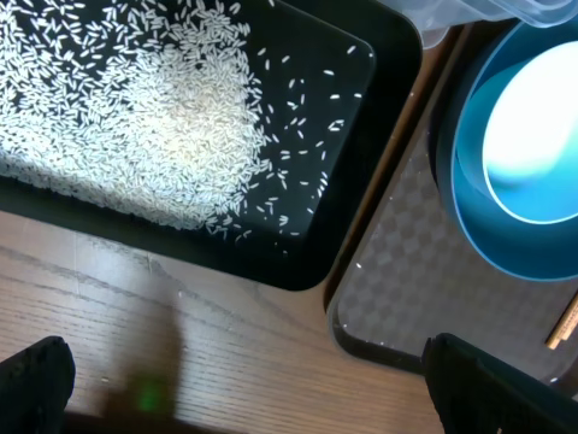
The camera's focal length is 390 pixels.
Taking x to grow rightward, would the offset dx = x_centre - x_object for the brown tray at x=420, y=289 be negative or positive?

Negative

Where, right or left, would the brown tray at x=420, y=289 be in a left-right mirrored copy of the picture?

Left

